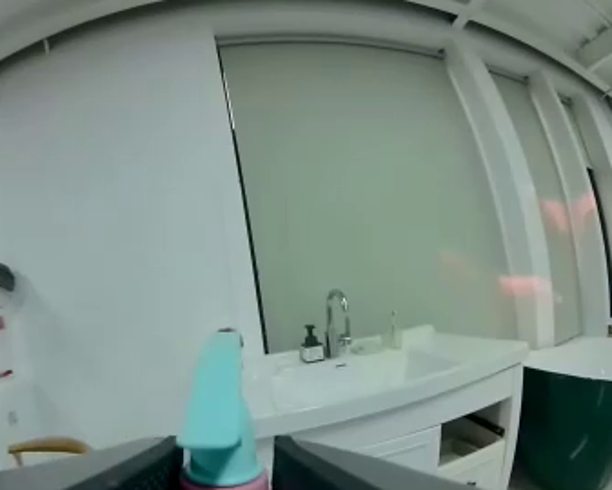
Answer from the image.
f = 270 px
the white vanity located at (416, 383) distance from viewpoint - 620 millimeters
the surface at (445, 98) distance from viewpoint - 1807 millimeters
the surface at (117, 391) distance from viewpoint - 807 millimeters
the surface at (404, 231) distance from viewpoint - 1435 millimeters
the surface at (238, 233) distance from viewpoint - 1085 millimeters
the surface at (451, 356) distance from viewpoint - 834 millimeters
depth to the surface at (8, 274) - 742 millimeters
